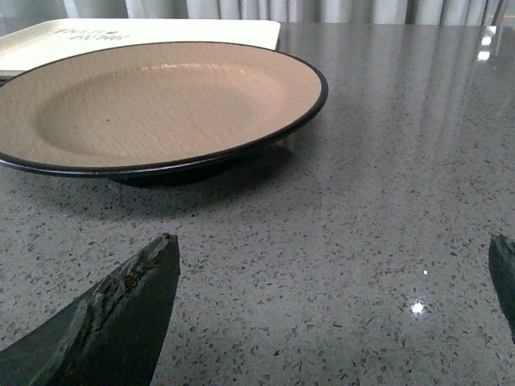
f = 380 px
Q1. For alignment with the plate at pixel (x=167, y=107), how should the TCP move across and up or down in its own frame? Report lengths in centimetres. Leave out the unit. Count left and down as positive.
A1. +10.9, +4.4

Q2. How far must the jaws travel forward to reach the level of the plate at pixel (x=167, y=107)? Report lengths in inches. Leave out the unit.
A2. 8.0

